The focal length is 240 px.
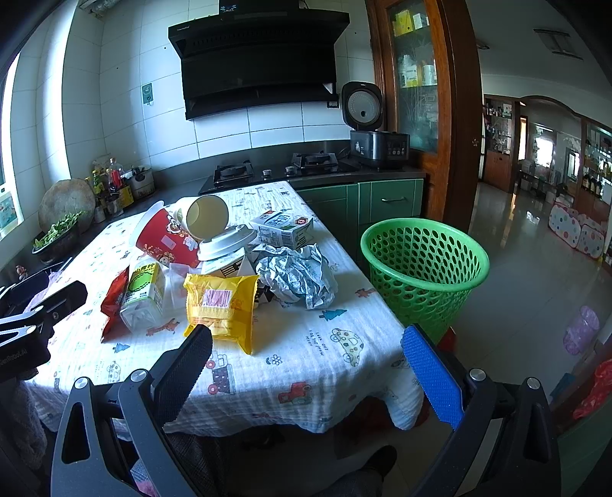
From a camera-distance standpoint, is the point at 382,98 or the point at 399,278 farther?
the point at 382,98

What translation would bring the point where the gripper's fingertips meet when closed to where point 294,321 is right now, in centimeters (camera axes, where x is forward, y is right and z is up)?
(13.8, -1.3, -3.5)

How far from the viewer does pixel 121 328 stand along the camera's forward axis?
257mm

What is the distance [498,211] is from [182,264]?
385.1 cm

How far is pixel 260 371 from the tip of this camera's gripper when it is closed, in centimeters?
11.9

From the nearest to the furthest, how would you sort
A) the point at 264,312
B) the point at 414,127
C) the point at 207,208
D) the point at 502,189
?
the point at 264,312
the point at 207,208
the point at 414,127
the point at 502,189

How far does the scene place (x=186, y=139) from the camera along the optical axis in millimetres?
1146

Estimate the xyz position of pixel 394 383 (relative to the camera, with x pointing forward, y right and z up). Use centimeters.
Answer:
(24.9, 11.1, -15.3)

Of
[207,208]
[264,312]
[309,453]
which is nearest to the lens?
[264,312]

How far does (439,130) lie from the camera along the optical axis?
890mm

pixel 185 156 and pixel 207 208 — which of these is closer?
pixel 207 208

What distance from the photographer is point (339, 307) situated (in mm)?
280

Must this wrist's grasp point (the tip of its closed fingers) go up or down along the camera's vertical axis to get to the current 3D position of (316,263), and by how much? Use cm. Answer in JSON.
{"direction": "up", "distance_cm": 3.3}

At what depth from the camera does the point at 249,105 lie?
1102 millimetres

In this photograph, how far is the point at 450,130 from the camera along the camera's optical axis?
0.828 meters

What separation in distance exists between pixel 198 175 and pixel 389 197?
43.09 inches

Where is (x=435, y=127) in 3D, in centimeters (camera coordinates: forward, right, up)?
(95.6, 68.3, 69.9)

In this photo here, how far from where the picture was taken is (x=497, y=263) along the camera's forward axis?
155.7cm

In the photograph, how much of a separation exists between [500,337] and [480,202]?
2.807 meters

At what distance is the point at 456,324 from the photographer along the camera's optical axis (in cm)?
112.5

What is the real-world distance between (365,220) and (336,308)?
0.903 metres

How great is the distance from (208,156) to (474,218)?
9.483ft

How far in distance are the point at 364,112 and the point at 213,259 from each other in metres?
1.282

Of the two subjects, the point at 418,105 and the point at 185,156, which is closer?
the point at 418,105

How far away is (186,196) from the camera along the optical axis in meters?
0.924

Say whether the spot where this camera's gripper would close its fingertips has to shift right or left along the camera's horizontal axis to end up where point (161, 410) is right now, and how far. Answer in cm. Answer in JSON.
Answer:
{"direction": "left", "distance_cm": 4.9}

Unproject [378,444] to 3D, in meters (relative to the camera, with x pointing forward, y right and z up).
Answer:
(0.670, 0.284, -0.708)
